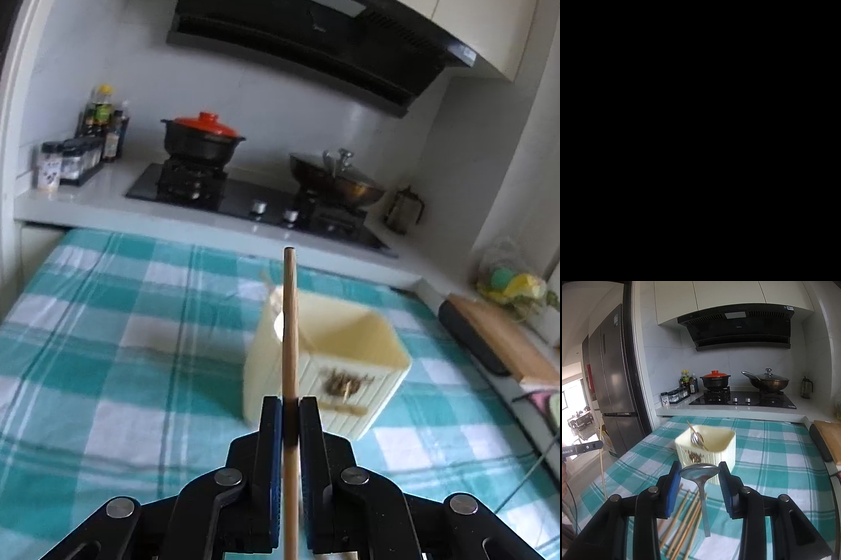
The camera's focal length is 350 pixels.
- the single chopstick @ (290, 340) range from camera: 5.7 inches.
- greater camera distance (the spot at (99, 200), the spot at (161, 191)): The spot at (161, 191).
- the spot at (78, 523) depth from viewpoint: 8.1 inches.
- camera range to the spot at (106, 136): 37.8 inches.
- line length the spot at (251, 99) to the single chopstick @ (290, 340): 47.0 inches.
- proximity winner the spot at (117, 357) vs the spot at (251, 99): The spot at (117, 357).
